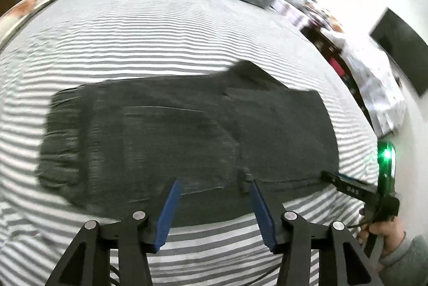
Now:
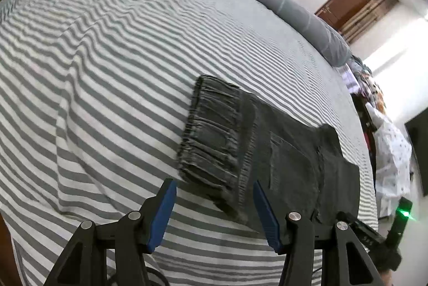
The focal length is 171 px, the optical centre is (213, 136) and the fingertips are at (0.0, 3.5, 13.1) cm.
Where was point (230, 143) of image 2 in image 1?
[69, 142]
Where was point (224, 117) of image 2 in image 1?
[63, 122]
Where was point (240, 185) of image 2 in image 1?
[92, 177]
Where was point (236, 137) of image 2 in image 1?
[74, 134]
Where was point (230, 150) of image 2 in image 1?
[70, 149]
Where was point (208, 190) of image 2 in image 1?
[54, 191]
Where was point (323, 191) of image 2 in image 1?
[247, 140]
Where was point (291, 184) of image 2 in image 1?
[175, 152]
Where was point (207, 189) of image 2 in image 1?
[53, 190]
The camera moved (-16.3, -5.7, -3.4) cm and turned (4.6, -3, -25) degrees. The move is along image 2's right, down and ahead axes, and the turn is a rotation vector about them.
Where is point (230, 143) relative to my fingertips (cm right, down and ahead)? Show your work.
In image 1: (69, 142)
Lens distortion: too large to triangulate
Depth ≈ 18.5 cm
Right of the camera = (x - centre x) × depth / focal length = (230 - 213) × 18.5 / 171 = 1.8 cm
Down from the camera = (y - centre y) × depth / focal length = (143 - 136) × 18.5 / 171 = 0.8 cm
From the fingertips = (right, down, depth) - fingertips = (1.8, 0.8, 18.5) - (0.0, 3.5, 13.1) = (1.8, -2.7, 5.4) cm
If I closed now, would that point be between the fingertips? no
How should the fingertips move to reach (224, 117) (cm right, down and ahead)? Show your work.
In image 1: (63, 122)
Lens distortion: too large to triangulate
Depth ≈ 19.1 cm
Right of the camera = (x - centre x) × depth / focal length = (224 - 213) × 19.1 / 171 = 1.2 cm
Down from the camera = (y - centre y) × depth / focal length = (117 - 136) × 19.1 / 171 = -2.1 cm
From the fingertips = (right, down, depth) - fingertips = (1.2, -2.1, 19.1) - (0.0, 3.5, 13.1) = (1.2, -5.6, 6.0) cm
If I closed now, would that point be between the fingertips? no
